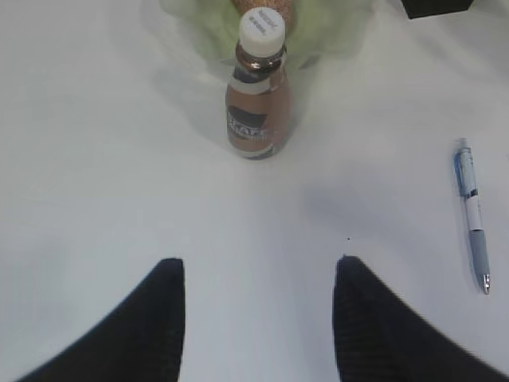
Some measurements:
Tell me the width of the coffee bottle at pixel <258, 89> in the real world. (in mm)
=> roughly 47 millimetres
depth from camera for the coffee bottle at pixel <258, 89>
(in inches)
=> Looks like 14.4 inches.
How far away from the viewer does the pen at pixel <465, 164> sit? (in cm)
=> The camera is 45.6 centimetres from the pen at pixel <465, 164>.
